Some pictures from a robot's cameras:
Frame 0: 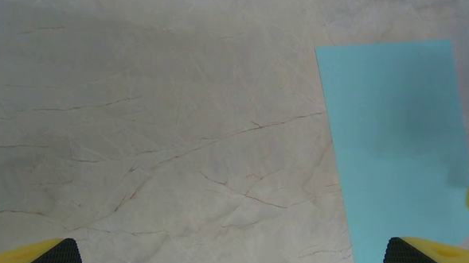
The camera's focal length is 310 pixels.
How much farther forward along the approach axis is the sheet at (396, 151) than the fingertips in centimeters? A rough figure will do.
About 15 cm
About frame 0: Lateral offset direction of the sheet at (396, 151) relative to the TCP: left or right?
Right
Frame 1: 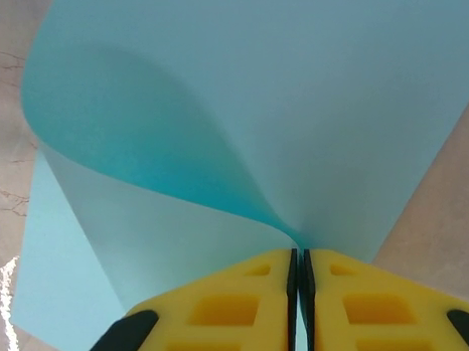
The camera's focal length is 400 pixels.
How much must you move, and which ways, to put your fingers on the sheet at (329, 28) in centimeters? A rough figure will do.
Right 1 cm, up 5 cm, forward 2 cm
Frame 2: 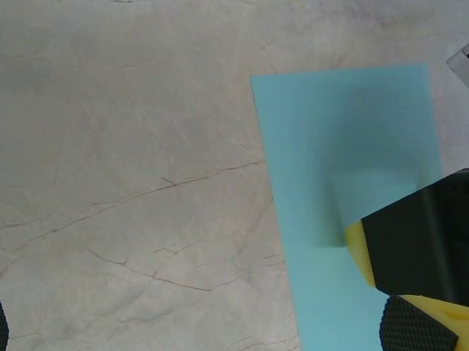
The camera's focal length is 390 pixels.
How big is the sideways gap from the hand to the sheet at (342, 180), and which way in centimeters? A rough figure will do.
Right 9 cm
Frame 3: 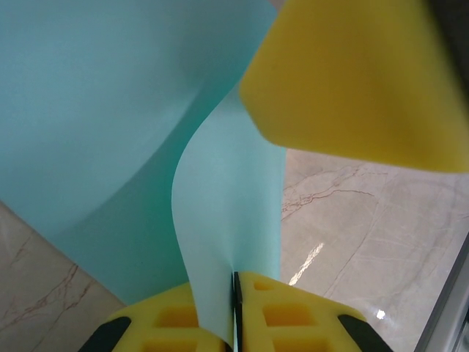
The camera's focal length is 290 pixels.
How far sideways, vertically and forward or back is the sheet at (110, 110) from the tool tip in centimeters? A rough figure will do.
Left 3 cm, up 6 cm, forward 1 cm
